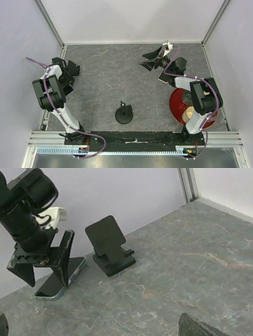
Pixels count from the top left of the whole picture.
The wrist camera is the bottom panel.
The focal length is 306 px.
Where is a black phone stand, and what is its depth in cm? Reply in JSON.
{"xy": [111, 245], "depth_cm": 63.9}
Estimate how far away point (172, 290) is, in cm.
54.2
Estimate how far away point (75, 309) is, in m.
0.61
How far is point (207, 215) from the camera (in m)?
0.70
